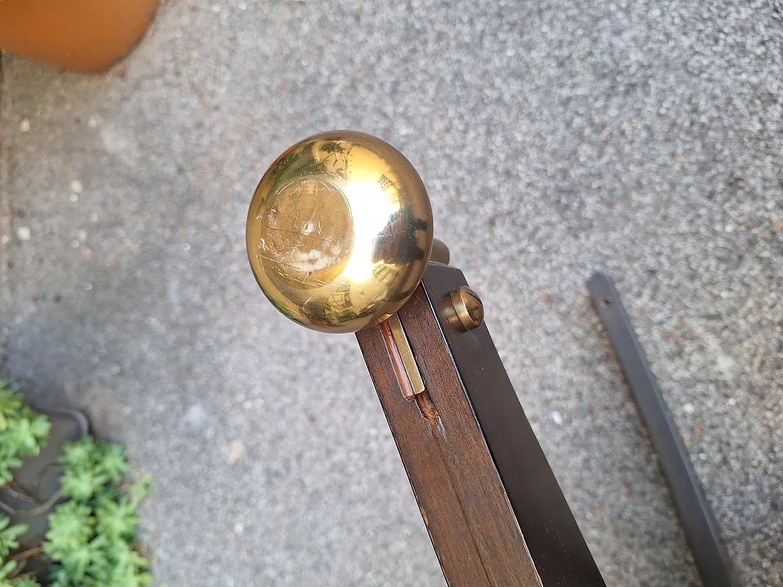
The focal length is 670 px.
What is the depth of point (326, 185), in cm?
16.3
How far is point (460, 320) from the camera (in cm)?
19.0
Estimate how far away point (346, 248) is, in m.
0.161
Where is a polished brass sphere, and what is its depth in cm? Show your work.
Location: (339, 231)
Edges: (322, 331), (356, 132)
Size in pixels = sqrt((356 - 322)^2 + (331 - 132)^2) = 202 px
Physical size ≈ 5.0 cm
Depth = focal length * physical size / size in pixels = 670 * 5.0 / 202 = 16.6 cm
